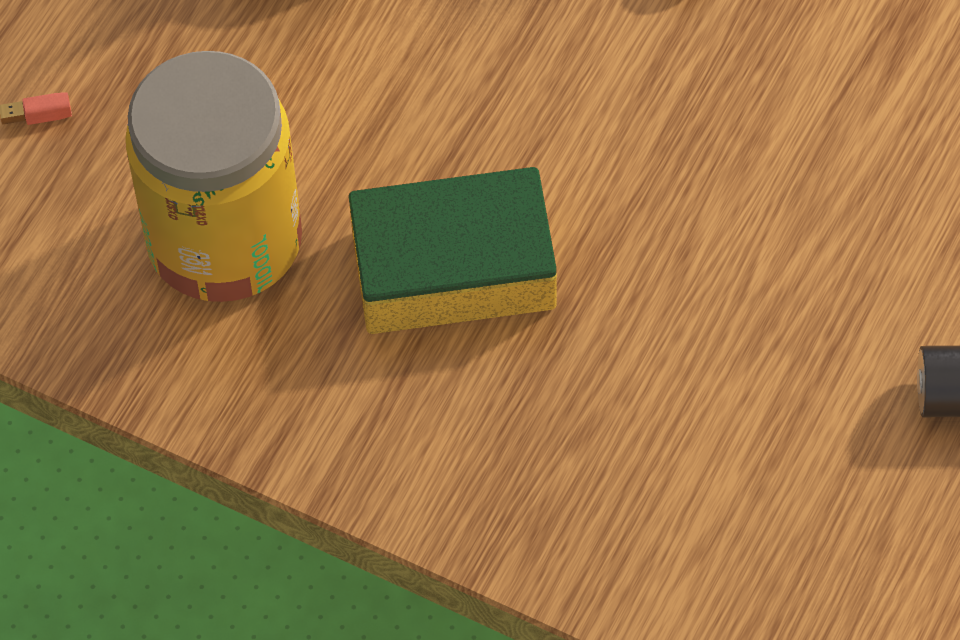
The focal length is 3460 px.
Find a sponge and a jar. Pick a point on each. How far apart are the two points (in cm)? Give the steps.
Sponge: pixel (453, 250), depth ≈ 161.0 cm
Jar: pixel (214, 176), depth ≈ 154.5 cm
Gap in the image plane ≈ 11.1 cm
Depth gap = 161.0 - 154.5 = 6.5 cm
Straight-line distance = √(gap in the image plane² + depth gap²) = √(11.1² + 6.5²) = 12.9 cm
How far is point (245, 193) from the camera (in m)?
1.561
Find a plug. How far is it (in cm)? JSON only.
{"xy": [37, 109], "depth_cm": 168.4}
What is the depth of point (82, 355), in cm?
162.9
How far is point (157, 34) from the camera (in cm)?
171.9
